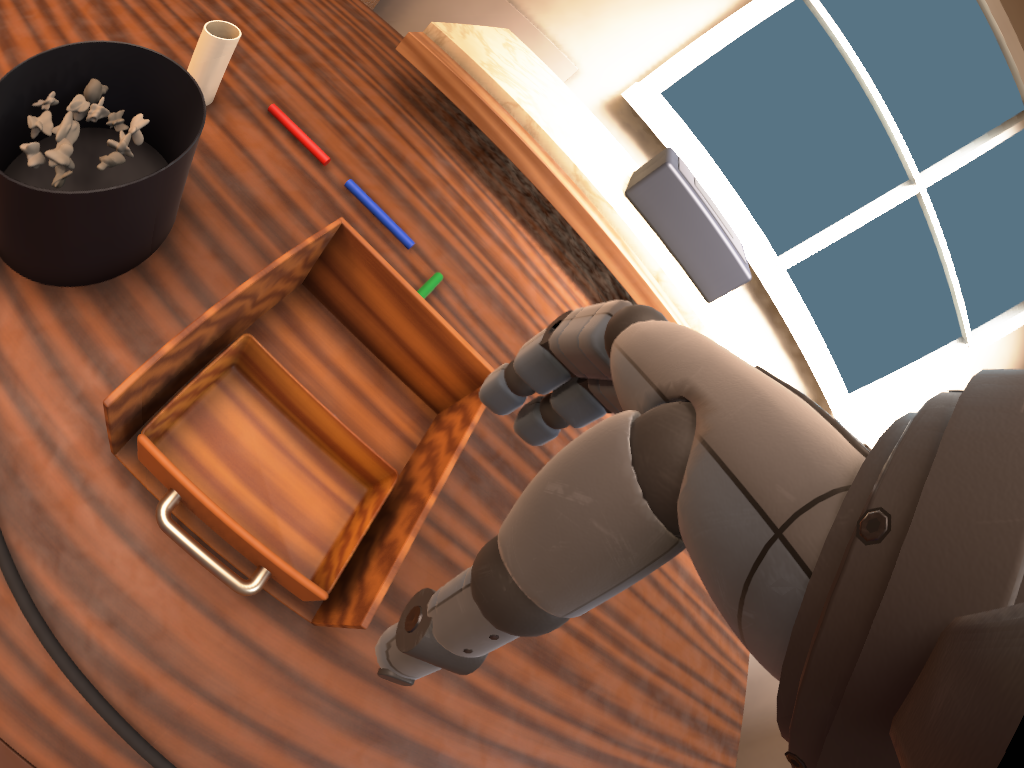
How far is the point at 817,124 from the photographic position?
46.00 inches

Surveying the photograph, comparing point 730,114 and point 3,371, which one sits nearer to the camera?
point 3,371

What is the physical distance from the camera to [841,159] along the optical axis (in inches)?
47.39

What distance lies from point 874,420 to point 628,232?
1733mm

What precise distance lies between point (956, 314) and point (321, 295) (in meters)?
2.205

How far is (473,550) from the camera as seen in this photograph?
56.6 cm

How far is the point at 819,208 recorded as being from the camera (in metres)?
1.341

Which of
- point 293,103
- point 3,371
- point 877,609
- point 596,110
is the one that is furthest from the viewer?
point 596,110

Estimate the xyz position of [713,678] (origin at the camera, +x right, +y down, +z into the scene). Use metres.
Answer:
(0.430, 0.628, 0.805)

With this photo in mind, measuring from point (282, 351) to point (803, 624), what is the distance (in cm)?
54.3

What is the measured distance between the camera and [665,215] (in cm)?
101.3

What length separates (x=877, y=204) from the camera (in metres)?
1.204

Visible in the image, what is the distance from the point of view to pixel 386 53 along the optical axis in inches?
37.23

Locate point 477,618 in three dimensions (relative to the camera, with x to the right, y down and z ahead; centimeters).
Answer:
(-0.7, 4.7, 8.7)

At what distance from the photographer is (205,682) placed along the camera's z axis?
0.970 ft

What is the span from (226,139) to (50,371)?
1.389ft

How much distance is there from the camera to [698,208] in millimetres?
974

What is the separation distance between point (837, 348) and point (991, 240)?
0.847 metres

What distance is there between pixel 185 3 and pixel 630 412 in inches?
43.68

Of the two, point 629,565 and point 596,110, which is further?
point 596,110

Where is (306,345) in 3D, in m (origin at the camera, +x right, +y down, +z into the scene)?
(-0.242, -0.045, 0.518)

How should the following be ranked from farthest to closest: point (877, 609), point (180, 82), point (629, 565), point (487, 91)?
point (487, 91) → point (180, 82) → point (629, 565) → point (877, 609)

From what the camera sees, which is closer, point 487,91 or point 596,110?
point 487,91
